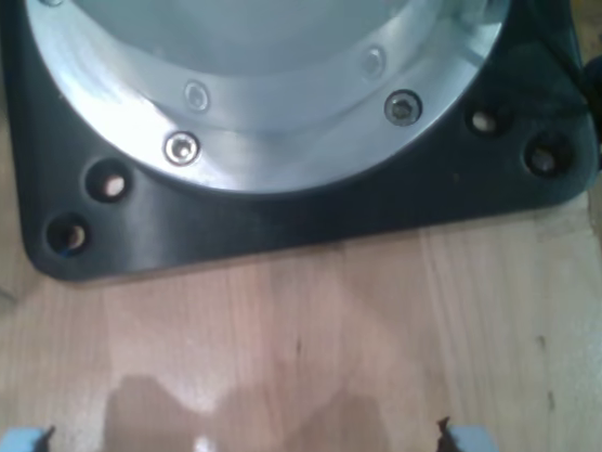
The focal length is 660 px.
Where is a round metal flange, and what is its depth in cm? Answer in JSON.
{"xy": [284, 87], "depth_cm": 10.9}
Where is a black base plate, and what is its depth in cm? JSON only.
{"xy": [457, 173], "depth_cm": 16.1}
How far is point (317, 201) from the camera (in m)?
0.155
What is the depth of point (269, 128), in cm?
12.9
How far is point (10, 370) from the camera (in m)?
0.176
